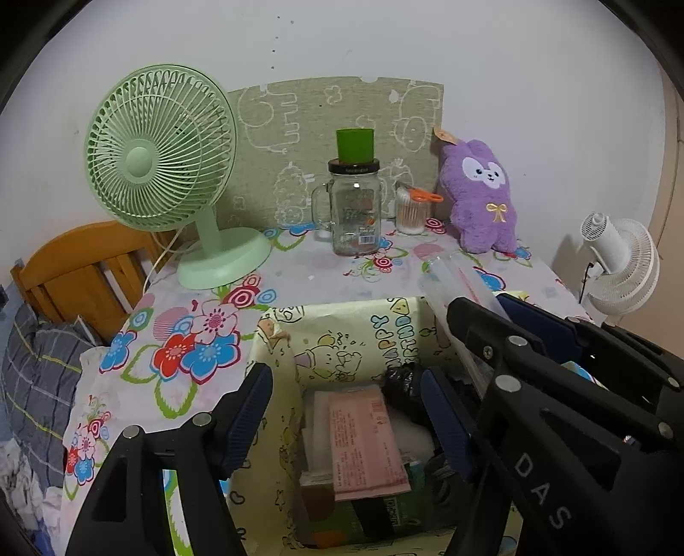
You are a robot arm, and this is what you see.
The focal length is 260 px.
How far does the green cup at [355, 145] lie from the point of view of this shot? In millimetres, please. 305
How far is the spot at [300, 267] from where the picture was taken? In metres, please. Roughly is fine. 0.38
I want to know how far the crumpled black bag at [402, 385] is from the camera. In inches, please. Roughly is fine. 7
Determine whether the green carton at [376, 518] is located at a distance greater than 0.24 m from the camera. no
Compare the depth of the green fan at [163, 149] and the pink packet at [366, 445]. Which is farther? green fan
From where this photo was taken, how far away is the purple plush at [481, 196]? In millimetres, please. 367
